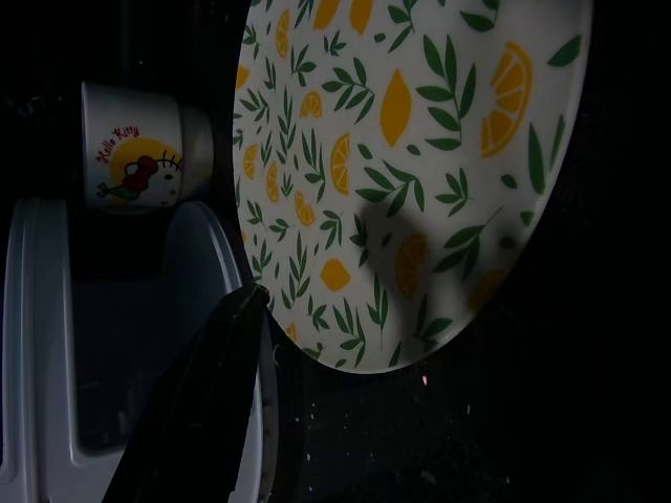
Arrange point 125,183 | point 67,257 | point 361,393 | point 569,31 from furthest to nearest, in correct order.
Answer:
point 125,183 > point 67,257 > point 361,393 > point 569,31

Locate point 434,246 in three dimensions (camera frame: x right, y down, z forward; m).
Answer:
(0.028, 0.000, 0.123)

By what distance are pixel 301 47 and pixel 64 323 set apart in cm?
17.7

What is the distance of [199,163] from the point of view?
1.025ft

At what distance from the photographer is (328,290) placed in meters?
0.181

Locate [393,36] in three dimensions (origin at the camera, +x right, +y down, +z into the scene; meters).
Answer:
(0.019, -0.070, 0.141)

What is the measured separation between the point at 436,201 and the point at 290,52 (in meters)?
0.119

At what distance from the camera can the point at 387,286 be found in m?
0.145

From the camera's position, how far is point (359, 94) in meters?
0.161

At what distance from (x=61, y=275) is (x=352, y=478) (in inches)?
7.01

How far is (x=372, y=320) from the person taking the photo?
150mm

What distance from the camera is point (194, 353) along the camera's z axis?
80mm

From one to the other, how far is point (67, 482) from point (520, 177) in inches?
8.76

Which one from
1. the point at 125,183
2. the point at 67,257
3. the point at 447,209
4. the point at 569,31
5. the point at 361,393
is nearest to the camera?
the point at 569,31

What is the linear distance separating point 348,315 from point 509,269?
8.2 cm

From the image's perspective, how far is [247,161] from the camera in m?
0.213

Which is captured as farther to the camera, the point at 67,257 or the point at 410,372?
the point at 67,257

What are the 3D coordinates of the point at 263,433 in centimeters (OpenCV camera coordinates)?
(-3.6, 9.2, 20.8)

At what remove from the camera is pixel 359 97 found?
161 mm

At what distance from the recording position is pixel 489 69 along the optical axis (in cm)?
10.4

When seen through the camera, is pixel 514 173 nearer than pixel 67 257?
Yes

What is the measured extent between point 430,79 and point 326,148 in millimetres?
64

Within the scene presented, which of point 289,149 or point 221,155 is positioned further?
point 221,155
